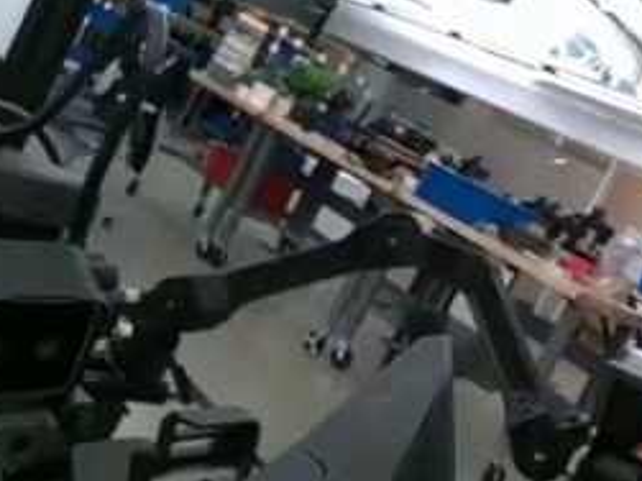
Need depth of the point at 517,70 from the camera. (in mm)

5429 mm

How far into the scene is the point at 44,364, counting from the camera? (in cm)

30.8 cm

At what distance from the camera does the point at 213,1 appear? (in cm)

547.1 cm

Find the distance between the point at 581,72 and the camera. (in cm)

526.6 cm

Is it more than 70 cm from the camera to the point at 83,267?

no

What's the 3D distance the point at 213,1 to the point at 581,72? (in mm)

2432 mm

